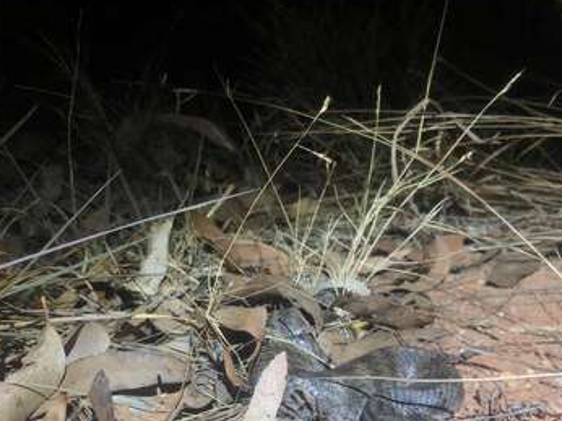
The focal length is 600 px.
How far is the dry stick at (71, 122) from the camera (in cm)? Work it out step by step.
Endpoints: (77, 12), (70, 203)
Actual span: about 11.3 cm
Span in the image = sqrt((77 - 70)^2 + (203 - 12)^2) = 191 px
Depth = focal length * actual span / span in the image = 600 * 11.3 / 191 = 35.5 cm
